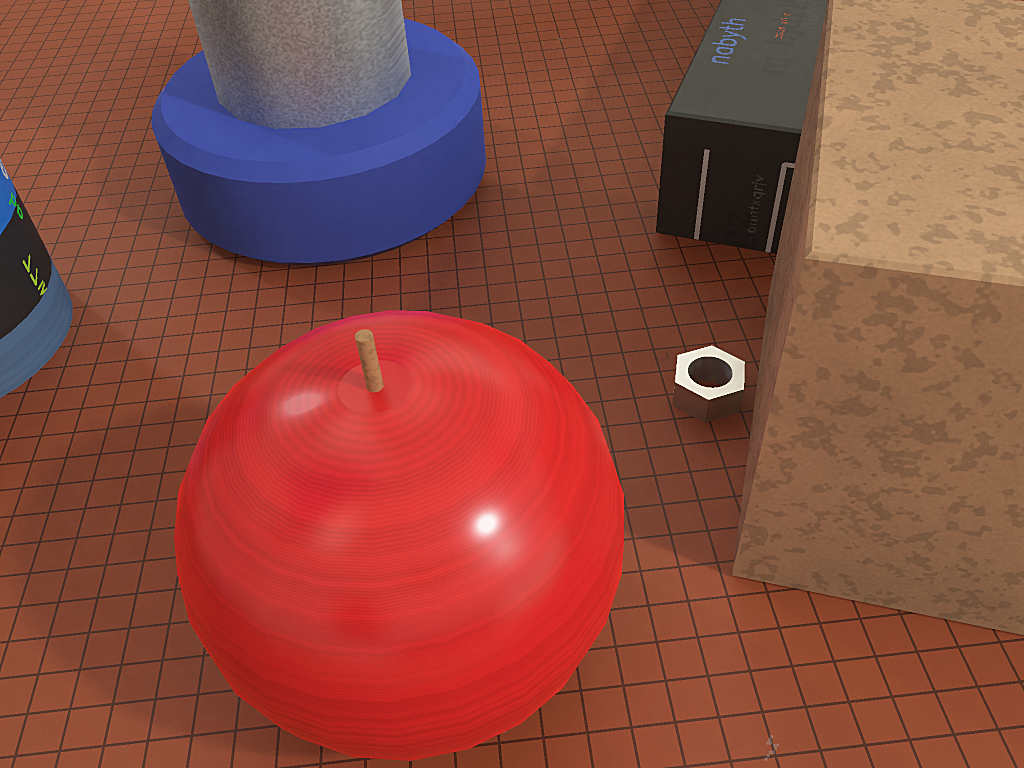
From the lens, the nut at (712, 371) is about 23 centimeters away.
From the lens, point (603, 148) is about 31 centimeters away.
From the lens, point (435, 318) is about 15 centimeters away.
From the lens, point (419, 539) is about 12 centimeters away.
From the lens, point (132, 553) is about 20 centimeters away.
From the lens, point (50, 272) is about 25 centimeters away.
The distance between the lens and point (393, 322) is 15 centimeters.
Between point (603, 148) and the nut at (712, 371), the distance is 11 centimeters.
